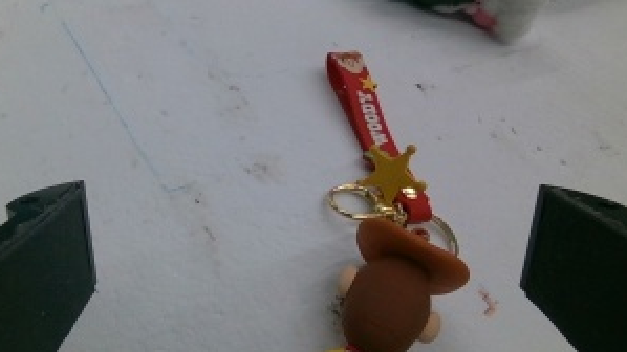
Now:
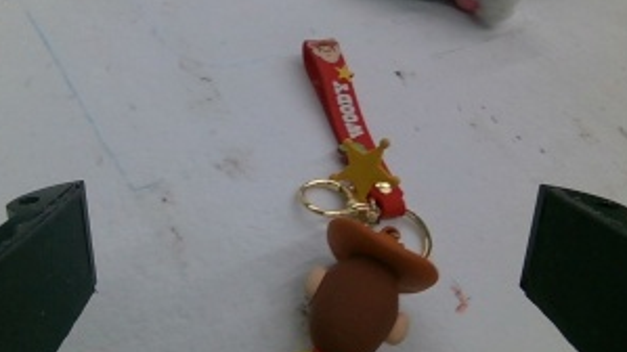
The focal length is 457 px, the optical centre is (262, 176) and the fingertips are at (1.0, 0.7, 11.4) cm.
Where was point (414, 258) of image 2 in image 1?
[447, 256]
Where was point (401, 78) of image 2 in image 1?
[422, 90]
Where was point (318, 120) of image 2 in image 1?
[343, 128]
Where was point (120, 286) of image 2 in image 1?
[156, 282]
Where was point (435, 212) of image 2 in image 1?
[460, 218]
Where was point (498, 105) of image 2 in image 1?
[517, 118]
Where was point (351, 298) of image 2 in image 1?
[384, 294]
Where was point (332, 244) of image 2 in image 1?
[362, 245]
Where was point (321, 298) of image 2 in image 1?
[355, 295]
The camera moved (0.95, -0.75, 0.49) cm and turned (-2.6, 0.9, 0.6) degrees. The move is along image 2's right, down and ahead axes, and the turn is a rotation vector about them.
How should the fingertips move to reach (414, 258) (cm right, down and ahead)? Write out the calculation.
Same point in image 1: (447, 256)
Lens distortion: small
With the camera's turn undone = (447, 256) rotated by (2.6, -0.9, -0.6) degrees = (438, 232)
Disparity in y = 232 − 258 = -26 px
Pixels from centre = 232 − 176 = 56 px
Depth = (focal length × move down − pixels from centre × move ahead) / disparity = (457 × (-0.75) − 56 × 0.49) / (-26) = (-342.75 − 27.44) / (-26) = -370.19 / (-26) = 14.2 cm
Right of the camera = (x − centre x) × depth / focal length = (414 − 262) × 14.2 / 457 = 4.7 cm
Down from the camera = (y − centre y) × depth / focal length = (258 − 176) × 14.2 / 457 = 2.5 cm
From the fingertips = (right, down, depth) − fingertips = (4.7, 2.5, 14.2) − (1.0, 0.7, 11.4) = (3.7, 1.8, 2.8) cm
Between the fingers? no
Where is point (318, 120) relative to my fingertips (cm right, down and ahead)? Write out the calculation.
Same point in image 1: (343, 128)
Lens distortion: small
With the camera's turn undone = (343, 128) rotated by (2.6, -0.9, -0.6) degrees = (335, 106)
Disparity in x = 335 − 318 = 17 px
Pixels from centre = 335 − 262 = 73 px
Depth = (focal length × move right − pixels from centre × move ahead) / disparity = (457 × 0.95 − 73 × 0.49) / 17 = (434.15 − 35.77) / 17 = 398.38 / 17 = 23.4 cm
Right of the camera = (x − centre x) × depth / focal length = (318 − 262) × 23.4 / 457 = 2.9 cm
Down from the camera = (y − centre y) × depth / focal length = (120 − 176) × 23.4 / 457 = -2.9 cm
From the fingertips = (right, down, depth) − fingertips = (2.9, -2.9, 23.4) − (1.0, 0.7, 11.4) = (1.9, -3.6, 12.0) cm
Between the fingers? no
